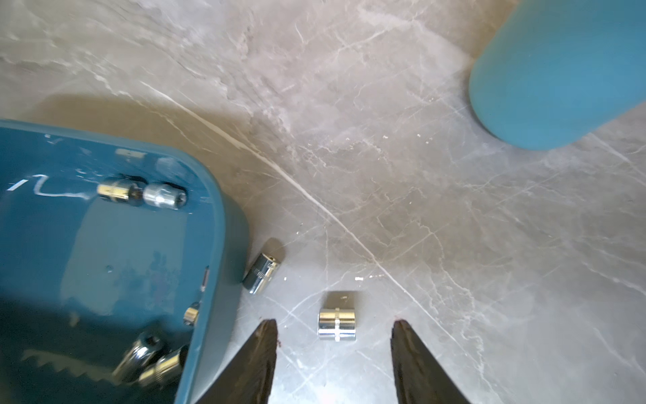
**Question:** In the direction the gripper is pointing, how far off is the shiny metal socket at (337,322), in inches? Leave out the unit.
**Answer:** 1.8

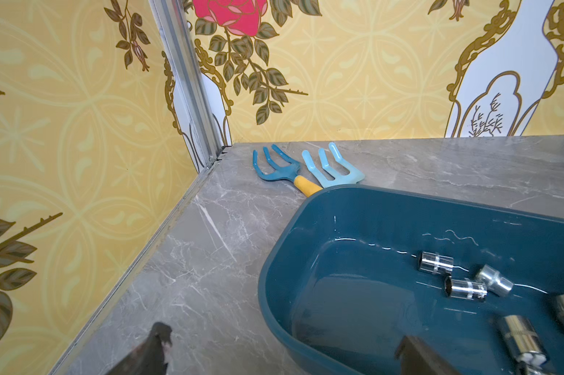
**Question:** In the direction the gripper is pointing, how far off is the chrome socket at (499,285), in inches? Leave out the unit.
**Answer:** 3.7

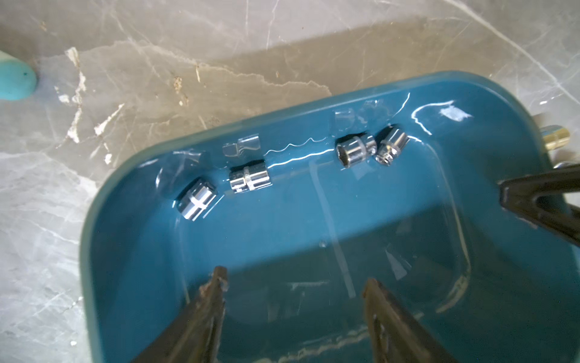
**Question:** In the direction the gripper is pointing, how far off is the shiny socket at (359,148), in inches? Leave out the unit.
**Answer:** 3.5

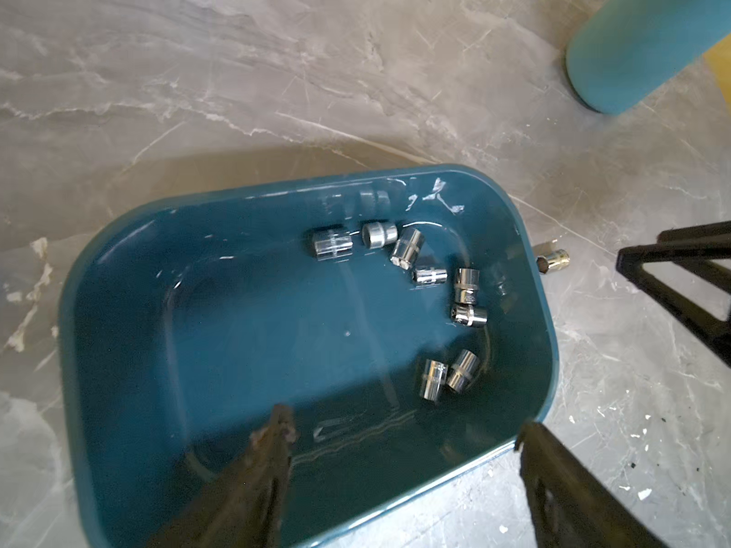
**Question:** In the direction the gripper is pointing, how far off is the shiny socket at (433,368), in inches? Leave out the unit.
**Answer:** 4.5

